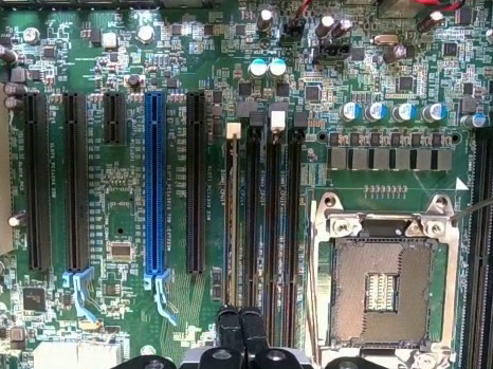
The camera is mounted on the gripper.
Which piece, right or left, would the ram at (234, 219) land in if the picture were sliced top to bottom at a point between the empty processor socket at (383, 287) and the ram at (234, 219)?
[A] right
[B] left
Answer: B
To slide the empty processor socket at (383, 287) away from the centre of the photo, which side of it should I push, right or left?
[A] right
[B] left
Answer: B
